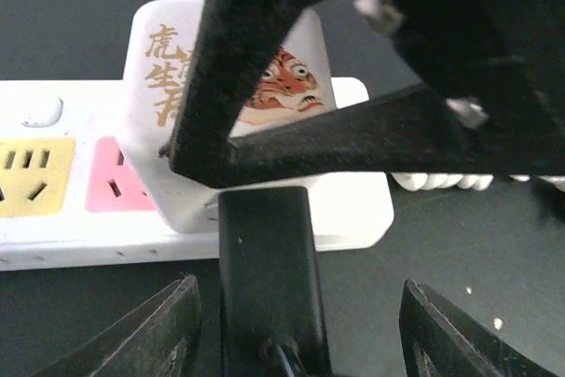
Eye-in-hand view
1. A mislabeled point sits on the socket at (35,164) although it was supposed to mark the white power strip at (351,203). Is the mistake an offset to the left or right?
left
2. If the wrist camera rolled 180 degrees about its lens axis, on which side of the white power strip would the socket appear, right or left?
right
